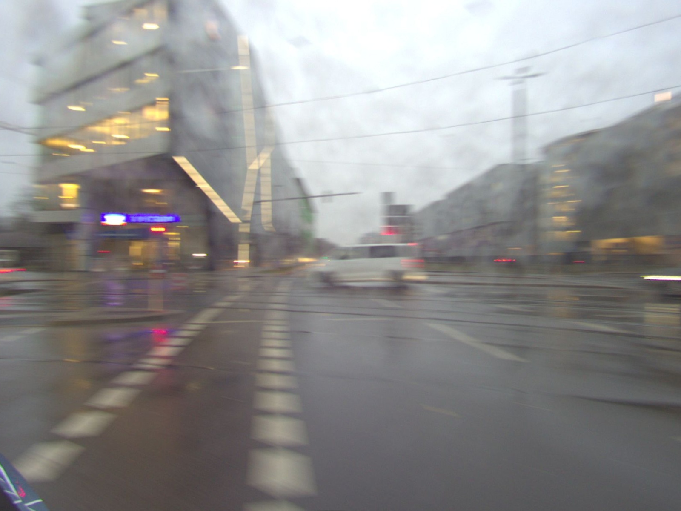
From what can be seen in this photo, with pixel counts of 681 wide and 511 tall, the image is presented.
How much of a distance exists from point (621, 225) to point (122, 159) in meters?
74.9

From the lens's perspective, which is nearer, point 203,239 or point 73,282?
point 73,282

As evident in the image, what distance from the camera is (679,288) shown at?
14.7 m

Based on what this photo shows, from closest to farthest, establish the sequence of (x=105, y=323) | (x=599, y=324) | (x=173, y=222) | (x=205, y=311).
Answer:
(x=599, y=324) → (x=105, y=323) → (x=205, y=311) → (x=173, y=222)

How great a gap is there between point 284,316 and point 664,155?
241ft

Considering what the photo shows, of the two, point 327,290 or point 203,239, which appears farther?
point 203,239

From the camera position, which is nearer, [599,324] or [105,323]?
[599,324]

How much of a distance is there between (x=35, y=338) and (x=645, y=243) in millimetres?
86952

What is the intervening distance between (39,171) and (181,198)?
13.3 meters

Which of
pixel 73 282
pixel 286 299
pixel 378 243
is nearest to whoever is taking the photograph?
pixel 286 299

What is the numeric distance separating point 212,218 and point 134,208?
1166cm

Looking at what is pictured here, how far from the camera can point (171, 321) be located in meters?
9.69

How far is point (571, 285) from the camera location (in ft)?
61.5

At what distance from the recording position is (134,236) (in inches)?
1438

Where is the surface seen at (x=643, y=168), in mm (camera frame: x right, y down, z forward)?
(46953, -13051, 66378)

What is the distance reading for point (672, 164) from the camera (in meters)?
62.9

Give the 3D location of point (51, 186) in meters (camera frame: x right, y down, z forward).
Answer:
(-27.37, -6.33, 39.77)

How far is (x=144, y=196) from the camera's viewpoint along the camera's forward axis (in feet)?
140

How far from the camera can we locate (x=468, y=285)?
20.2 m

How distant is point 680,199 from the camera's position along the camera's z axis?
5787 centimetres

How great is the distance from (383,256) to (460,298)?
4861 mm

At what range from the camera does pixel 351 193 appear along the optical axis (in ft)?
98.2

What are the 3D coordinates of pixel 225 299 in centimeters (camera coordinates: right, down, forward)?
(-379, 142, 1388)
